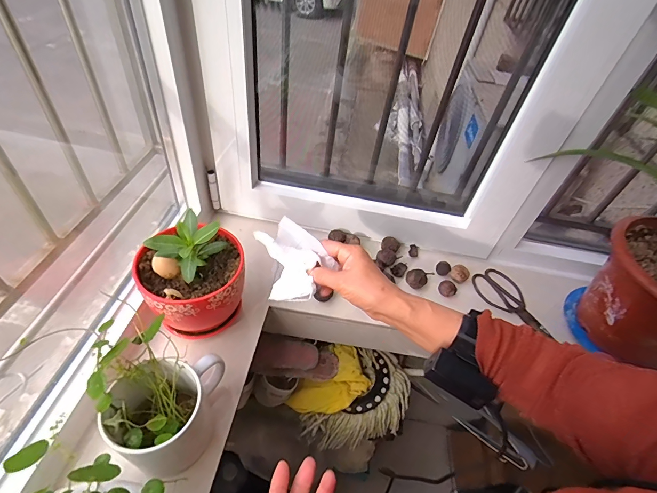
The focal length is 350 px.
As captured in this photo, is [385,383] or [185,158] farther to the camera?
[385,383]

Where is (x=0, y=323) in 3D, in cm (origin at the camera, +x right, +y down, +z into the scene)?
(-56.7, 13.3, 60.3)

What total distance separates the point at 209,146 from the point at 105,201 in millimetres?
362

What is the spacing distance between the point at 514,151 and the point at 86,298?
777mm

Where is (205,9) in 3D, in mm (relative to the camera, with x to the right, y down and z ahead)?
(-170, -327, 481)

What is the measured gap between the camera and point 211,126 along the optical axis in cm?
61.2

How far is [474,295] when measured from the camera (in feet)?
2.162

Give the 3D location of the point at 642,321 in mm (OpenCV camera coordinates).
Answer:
(440, 106, 488)

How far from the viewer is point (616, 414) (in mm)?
270

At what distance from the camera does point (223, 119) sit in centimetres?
59.6

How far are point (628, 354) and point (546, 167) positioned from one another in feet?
1.021

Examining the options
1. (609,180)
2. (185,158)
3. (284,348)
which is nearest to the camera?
(185,158)

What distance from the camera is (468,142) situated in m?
1.495

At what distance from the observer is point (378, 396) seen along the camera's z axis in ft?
2.404

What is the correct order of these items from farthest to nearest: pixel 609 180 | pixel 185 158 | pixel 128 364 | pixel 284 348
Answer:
1. pixel 609 180
2. pixel 284 348
3. pixel 185 158
4. pixel 128 364

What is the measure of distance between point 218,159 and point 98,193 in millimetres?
363

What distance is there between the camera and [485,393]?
35.3 centimetres

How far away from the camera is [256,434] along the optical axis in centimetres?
79.8

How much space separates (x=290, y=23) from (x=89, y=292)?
664 millimetres

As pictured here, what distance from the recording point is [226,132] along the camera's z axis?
613 mm

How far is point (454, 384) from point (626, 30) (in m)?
0.490

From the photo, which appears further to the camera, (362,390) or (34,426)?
(362,390)

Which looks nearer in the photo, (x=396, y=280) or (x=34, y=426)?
(x=34, y=426)
